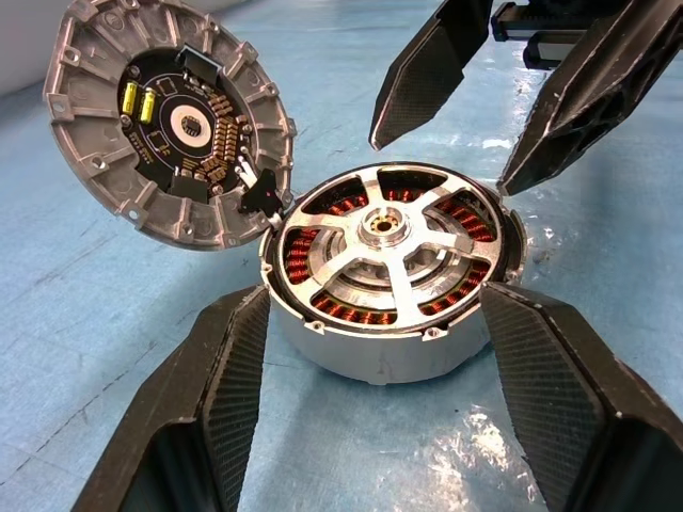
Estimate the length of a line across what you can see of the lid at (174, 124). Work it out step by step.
Real size ≈ 8.7 cm
Endpoints: (51, 124), (294, 124)
Size in pixels = 294 - 51 = 243 px
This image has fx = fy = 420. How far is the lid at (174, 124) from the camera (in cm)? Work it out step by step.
Depth = focal length · real size / size in pixels = 420 · 8.7 / 243 = 15.0 cm
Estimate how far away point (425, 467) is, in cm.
12.4
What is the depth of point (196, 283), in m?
0.196
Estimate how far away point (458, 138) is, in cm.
26.3
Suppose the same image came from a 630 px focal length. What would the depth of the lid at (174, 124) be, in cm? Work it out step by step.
Depth = focal length · real size / size in pixels = 630 · 8.7 / 243 = 22.6 cm
